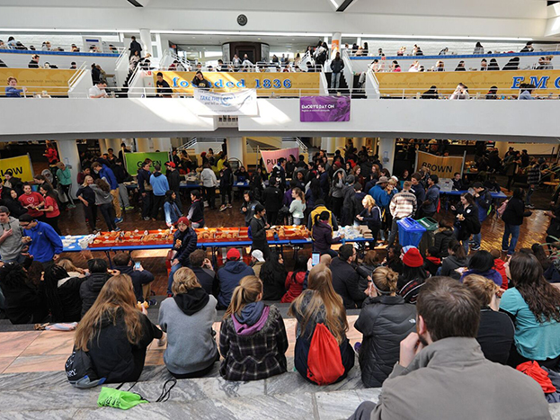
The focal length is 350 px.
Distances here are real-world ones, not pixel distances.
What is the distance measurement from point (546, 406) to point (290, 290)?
14.7ft

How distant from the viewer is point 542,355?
2.92m

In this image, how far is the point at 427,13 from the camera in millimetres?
19987

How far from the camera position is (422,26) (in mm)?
20334

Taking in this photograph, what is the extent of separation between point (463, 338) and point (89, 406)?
2721 mm

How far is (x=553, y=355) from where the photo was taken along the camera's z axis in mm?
2950

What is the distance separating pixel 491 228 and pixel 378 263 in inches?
280

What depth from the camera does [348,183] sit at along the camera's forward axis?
9611 mm

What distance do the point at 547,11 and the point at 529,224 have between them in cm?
1692

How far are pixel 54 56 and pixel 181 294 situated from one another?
1907 cm

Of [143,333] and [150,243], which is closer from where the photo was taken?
[143,333]

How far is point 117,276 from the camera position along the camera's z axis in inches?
125

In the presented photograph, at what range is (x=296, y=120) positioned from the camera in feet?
41.0

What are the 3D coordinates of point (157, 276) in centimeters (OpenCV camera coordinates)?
(-264, 144, 763)

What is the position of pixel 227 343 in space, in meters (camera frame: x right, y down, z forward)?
(-0.46, 1.17, 3.08)

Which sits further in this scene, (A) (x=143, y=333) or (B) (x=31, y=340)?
(B) (x=31, y=340)

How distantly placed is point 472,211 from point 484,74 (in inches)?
353

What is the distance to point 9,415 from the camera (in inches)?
96.7

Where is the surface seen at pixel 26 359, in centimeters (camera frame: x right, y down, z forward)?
(-278, 164, 392)

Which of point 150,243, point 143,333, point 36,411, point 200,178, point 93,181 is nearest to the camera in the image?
point 36,411

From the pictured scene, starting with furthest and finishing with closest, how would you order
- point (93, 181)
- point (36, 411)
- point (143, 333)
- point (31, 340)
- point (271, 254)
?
point (93, 181) > point (271, 254) > point (31, 340) > point (143, 333) > point (36, 411)

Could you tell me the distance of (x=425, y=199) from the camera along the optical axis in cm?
935
